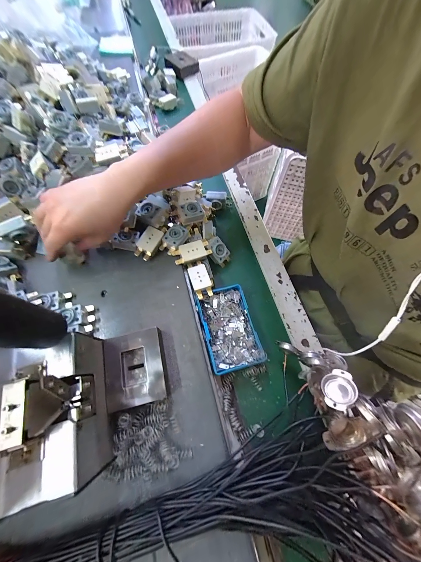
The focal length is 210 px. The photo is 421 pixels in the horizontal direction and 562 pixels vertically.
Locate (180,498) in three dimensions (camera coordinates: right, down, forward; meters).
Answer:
(-0.029, 0.210, 0.203)

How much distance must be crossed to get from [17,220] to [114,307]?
18.2 cm

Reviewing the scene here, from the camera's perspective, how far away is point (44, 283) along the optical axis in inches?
12.40

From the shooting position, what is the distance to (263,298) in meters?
0.340

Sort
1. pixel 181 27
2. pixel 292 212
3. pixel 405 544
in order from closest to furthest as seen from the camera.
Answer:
pixel 405 544, pixel 292 212, pixel 181 27

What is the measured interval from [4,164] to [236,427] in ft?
1.759

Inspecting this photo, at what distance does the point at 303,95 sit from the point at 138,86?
1.608 feet

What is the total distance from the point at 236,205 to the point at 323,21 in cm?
24.2

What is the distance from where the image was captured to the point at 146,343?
256 mm

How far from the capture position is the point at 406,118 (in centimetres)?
16.2

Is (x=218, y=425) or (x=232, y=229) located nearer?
(x=218, y=425)

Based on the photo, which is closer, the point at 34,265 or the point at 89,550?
the point at 89,550

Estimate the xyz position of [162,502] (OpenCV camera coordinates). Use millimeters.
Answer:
(-46, 213, 202)

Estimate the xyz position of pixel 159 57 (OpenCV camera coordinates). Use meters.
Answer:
(-0.146, -0.637, 0.599)

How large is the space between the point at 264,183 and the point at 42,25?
3.392ft

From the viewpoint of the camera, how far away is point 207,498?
0.650ft

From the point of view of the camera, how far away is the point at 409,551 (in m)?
0.157

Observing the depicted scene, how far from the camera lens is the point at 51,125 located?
0.335 metres

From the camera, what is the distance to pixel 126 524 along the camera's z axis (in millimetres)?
192

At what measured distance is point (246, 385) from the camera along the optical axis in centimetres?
29.5

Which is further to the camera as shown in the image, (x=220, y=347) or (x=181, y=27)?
(x=181, y=27)

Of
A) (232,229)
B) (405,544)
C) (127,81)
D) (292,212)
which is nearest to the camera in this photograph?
(405,544)

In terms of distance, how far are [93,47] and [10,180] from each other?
48.5 cm
